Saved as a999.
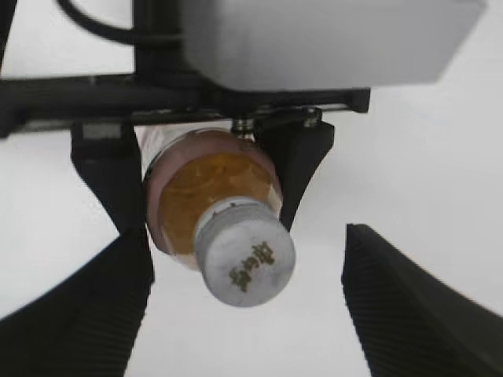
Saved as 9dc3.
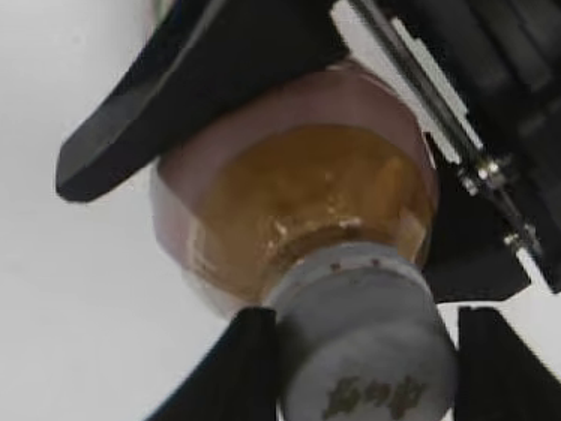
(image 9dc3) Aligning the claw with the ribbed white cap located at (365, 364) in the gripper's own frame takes 0.0 inches left and 0.4 inches up.
